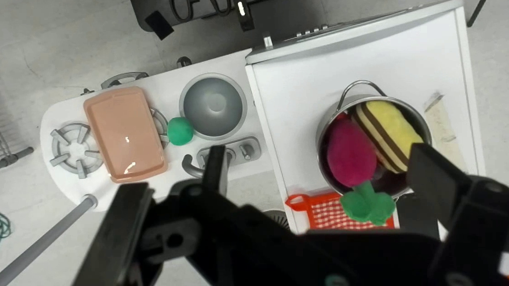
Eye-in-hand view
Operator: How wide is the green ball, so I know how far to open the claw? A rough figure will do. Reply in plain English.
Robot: Approximately 6 cm.
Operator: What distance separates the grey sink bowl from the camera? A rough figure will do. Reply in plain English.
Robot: Its depth is about 84 cm.
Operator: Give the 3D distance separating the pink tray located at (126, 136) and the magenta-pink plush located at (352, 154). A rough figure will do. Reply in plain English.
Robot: Estimated: 62 cm.
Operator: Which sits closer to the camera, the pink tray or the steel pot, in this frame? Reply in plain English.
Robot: Going with the steel pot.
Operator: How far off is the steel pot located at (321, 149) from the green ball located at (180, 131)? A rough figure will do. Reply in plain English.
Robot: Roughly 47 cm.
